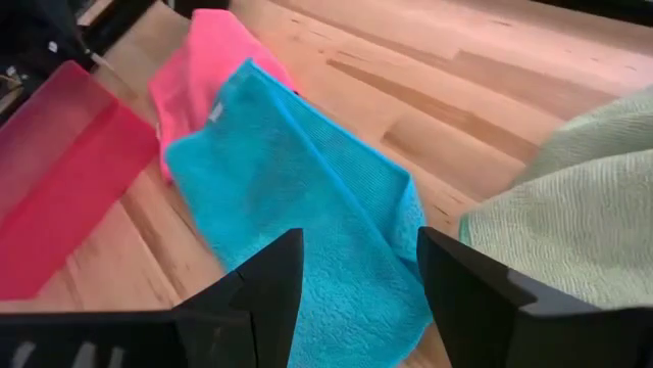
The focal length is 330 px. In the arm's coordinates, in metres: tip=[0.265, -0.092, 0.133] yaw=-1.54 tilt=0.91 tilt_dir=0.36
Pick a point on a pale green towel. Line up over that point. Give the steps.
Pale green towel: pixel (565, 228)
Where the gripper would land: (427, 303)
Error right in the picture ≈ 0.084 m
Error up in the picture ≈ 0.029 m
Picture right, in the arm's axes = (cos(yaw), sin(yaw)) = (cos(-1.54), sin(-1.54)) = (0.031, -1.000)
Picture up, in the arm's axes = (-sin(yaw), cos(yaw)) = (1.000, 0.031)
Move = error right * picture right + error up * picture up = 0.084 * (0.031, -1.000) + 0.029 * (1.000, 0.031) = (0.032, -0.083) m
Goal = tip + move = (0.265, -0.092) + (0.032, -0.083) = (0.297, -0.175) m
Length of the move = sqrt(0.032^2 + (-0.083)^2) = 0.089 m
Lined up to begin with (within 0.02 m)? 0.089 >= 0.02, so no
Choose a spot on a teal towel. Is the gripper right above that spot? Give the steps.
Teal towel: pixel (275, 173)
Where the gripper would land: (427, 303)
Error right in the picture ≈ -0.123 m
Error up in the picture ≈ 0.123 m
Picture right, in the arm's axes = (cos(yaw), sin(yaw)) = (cos(-1.54), sin(-1.54)) = (0.031, -1.000)
Picture up, in the arm's axes = (-sin(yaw), cos(yaw)) = (1.000, 0.031)
Move = error right * picture right + error up * picture up = -0.123 * (0.031, -1.000) + 0.123 * (1.000, 0.031) = (0.119, 0.127) m
Goal = tip + move = (0.265, -0.092) + (0.119, 0.127) = (0.384, 0.035) m
Length of the move = sqrt(0.119^2 + 0.127^2) = 0.174 m
Lined up (within 0.02 m)? 0.174 >= 0.02, so no
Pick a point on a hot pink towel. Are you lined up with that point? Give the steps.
Hot pink towel: pixel (220, 45)
Where the gripper would land: (427, 303)
Error right in the picture ≈ -0.189 m
Error up in the picture ≈ 0.285 m
Picture right, in the arm's axes = (cos(yaw), sin(yaw)) = (cos(-1.54), sin(-1.54)) = (0.031, -1.000)
Picture up, in the arm's axes = (-sin(yaw), cos(yaw)) = (1.000, 0.031)
Move = error right * picture right + error up * picture up = -0.189 * (0.031, -1.000) + 0.285 * (1.000, 0.031) = (0.279, 0.198) m
Goal = tip + move = (0.265, -0.092) + (0.279, 0.198) = (0.544, 0.106) m
Length of the move = sqrt(0.279^2 + 0.198^2) = 0.342 m
Lined up (within 0.02 m)? 0.342 >= 0.02, so no
